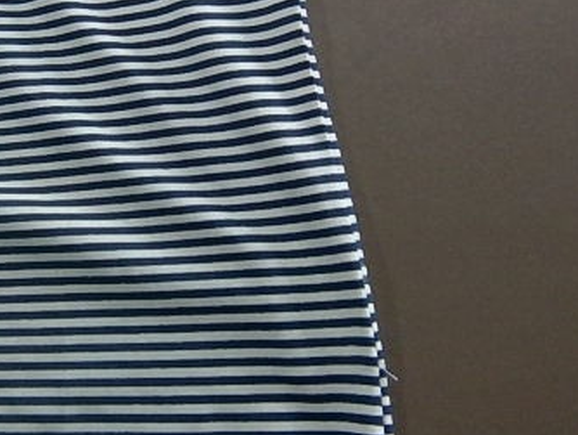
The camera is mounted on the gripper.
Tell me the distance from the viewpoint to the point at column 284, row 383. Answer in centimetres. Number only.
=> 29.4
How far is the point at column 369, row 342 from me, looking through this camera? Answer in centimetres. Number only.
=> 28.9
How far does the camera sit from the point at column 203, row 420? Answer in centimetres. Number only.
=> 29.4
depth from camera for the point at column 130, row 18
Answer in centimetres. Number only.
=> 31.7
how far away is the point at column 310, row 314 from the camera in this shot
Answer in centimetres. Number only.
=> 29.5
Report the depth value at the point at column 267, row 84. Answer in centimetres. Number only.
=> 30.6
At what distance from the camera does the point at column 77, row 0 appear? Answer in centimetres. Number only.
=> 31.5
